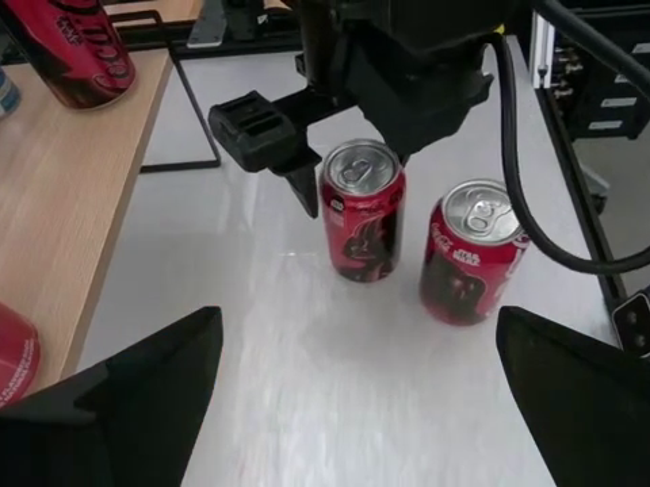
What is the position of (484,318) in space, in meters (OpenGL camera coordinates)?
(0.130, -0.062, -0.361)

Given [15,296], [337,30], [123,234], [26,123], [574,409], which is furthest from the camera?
[123,234]

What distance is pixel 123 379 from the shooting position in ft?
0.216

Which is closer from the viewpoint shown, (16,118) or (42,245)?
(42,245)

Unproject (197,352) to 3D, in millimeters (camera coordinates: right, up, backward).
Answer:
(-26, -22, -88)

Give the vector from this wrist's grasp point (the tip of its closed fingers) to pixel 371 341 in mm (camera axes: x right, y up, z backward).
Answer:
(31, -62, -259)

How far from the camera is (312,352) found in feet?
1.210

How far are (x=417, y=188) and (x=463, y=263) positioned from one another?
0.597 ft

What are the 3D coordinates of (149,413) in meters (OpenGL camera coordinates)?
(-0.028, -0.028, -0.070)

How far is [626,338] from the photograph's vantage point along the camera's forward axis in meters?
0.329

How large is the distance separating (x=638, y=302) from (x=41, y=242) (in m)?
0.411

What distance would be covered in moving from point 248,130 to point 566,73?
1.908 ft

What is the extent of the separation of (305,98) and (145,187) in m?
0.315

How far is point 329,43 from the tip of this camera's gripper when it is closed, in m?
0.176

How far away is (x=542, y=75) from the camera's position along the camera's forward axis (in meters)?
0.516

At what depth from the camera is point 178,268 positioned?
1.405 ft

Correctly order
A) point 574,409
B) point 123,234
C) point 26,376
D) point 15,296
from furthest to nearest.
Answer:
point 123,234, point 15,296, point 26,376, point 574,409

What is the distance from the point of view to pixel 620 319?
335 mm

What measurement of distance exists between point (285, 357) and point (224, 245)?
13.5cm

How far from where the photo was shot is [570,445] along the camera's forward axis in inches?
3.15

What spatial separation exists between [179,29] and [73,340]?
560 millimetres

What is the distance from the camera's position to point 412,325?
373 mm

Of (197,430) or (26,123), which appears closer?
(197,430)

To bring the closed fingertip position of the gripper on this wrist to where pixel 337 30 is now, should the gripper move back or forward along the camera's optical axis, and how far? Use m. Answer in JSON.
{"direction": "forward", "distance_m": 0.115}

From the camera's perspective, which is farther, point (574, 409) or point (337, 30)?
point (337, 30)

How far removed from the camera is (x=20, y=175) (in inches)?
12.08

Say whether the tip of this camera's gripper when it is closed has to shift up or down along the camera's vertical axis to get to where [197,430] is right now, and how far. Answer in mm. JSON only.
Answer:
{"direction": "down", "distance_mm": 19}
